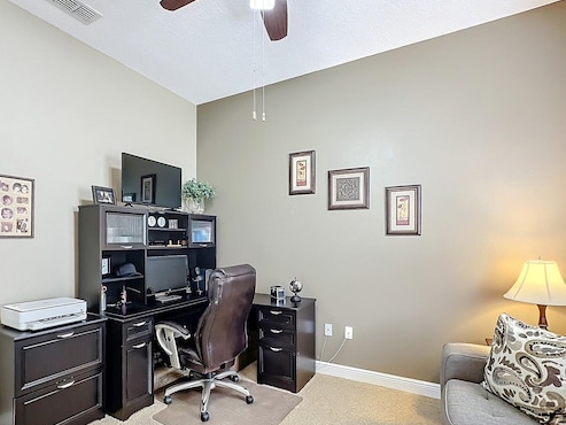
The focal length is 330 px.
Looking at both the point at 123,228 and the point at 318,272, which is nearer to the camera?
the point at 123,228

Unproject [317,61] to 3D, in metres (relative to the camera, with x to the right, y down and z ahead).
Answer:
(0.30, -1.41, 3.24)

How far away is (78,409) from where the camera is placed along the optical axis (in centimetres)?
206

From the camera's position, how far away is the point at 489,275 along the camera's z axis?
2731 millimetres

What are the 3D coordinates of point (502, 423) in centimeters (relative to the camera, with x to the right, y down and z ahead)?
(105, 102, 166)

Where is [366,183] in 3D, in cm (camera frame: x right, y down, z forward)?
(76, -26, 318)

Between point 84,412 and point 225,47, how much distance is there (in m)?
3.06

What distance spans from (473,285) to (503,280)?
20cm

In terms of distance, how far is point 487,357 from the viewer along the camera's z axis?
2115mm

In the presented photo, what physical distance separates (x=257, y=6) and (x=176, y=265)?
7.72 feet

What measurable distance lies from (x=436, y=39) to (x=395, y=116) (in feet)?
2.17

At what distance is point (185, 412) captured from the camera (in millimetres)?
2376

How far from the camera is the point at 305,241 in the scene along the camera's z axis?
340 centimetres

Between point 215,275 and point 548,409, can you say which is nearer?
point 548,409

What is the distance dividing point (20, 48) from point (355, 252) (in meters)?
3.15

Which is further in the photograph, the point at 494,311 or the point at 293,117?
the point at 293,117

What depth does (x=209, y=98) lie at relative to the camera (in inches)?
155

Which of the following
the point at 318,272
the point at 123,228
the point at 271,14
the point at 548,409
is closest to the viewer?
the point at 548,409

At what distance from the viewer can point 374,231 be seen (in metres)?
3.13

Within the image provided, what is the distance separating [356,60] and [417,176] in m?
1.23

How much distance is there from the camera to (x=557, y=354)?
175 centimetres

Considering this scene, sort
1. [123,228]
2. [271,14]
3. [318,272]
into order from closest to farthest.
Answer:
[271,14] → [123,228] → [318,272]

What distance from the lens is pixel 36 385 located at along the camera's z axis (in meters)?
1.85
